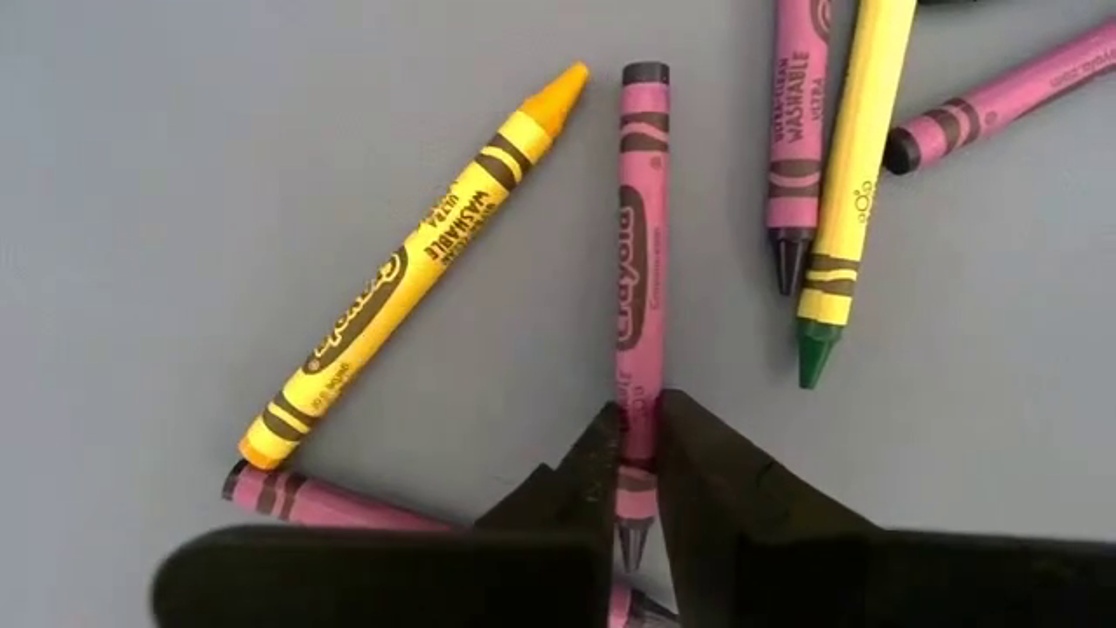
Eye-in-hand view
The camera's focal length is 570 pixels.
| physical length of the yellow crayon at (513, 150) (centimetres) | 9.3 |
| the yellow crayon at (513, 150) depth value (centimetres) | 9.5 |
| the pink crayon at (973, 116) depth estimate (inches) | 3.7 |
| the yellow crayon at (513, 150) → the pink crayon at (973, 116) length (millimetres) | 78 |
